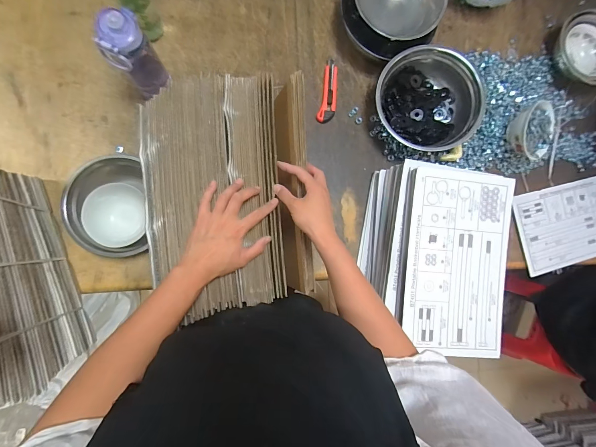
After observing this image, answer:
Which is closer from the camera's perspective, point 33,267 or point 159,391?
point 159,391

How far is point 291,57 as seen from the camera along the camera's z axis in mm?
733

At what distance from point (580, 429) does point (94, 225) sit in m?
2.241

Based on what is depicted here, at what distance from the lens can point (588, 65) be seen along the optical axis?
81.4cm

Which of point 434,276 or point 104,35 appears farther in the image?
point 434,276

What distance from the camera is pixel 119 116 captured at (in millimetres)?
671

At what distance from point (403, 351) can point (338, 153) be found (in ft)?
1.667

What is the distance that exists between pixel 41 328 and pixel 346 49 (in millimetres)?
904

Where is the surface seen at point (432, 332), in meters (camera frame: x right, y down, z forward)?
(0.278, 0.227, 0.596)

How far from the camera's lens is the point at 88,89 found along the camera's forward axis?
66.5 centimetres

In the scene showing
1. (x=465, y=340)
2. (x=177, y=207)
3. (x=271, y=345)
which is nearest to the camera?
(x=271, y=345)

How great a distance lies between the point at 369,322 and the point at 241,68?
0.658m

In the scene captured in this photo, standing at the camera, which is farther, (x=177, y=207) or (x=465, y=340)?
(x=465, y=340)

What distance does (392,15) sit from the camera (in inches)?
28.16

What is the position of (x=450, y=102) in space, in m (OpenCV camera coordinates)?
(0.391, -0.310, 0.737)

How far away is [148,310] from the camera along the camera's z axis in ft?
1.203

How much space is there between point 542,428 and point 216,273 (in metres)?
2.167

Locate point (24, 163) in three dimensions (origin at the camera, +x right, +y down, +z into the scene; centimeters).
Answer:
(-60.4, -13.2, 63.4)

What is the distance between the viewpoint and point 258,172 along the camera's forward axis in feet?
1.574

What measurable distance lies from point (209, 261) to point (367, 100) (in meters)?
0.591

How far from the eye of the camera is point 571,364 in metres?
1.010

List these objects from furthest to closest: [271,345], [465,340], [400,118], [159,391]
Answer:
[400,118], [465,340], [271,345], [159,391]

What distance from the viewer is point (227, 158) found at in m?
0.473
